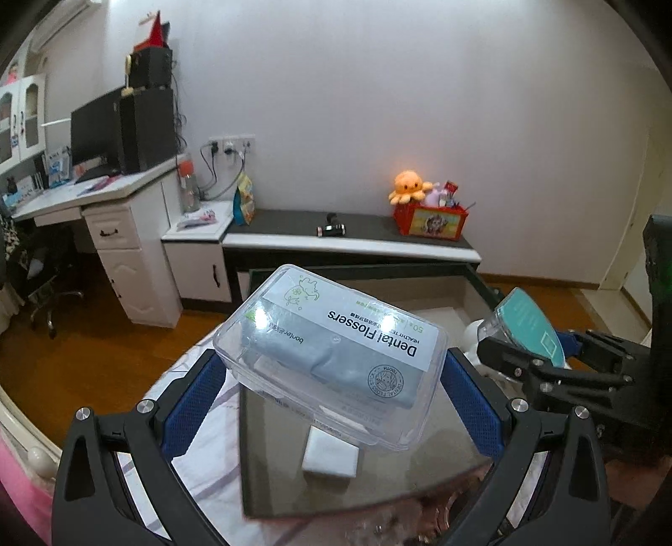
The 3D distance between the surface at (130, 316) and the dark-rimmed grey tray located at (269, 483) comes to 133.0 centimeters.
The white desk located at (114, 198) has a depth from the camera of 66.3 centimeters.
The picture puts the orange toy crate located at (431, 221) at a depth of 112.4 centimeters.
In camera coordinates, the dark-rimmed grey tray located at (269, 483) has a depth of 14.6 centimeters.
The depth of the low dark-topped cabinet located at (357, 235) is 111.8 centimeters.
Looking through the camera, the surface at (255, 169) is about 117.6 centimeters away.
Between the surface at (228, 82) and the surface at (130, 316), the one closer to the camera is the surface at (228, 82).
Of the surface at (264, 463) and the surface at (213, 166), nearest the camera position is the surface at (264, 463).
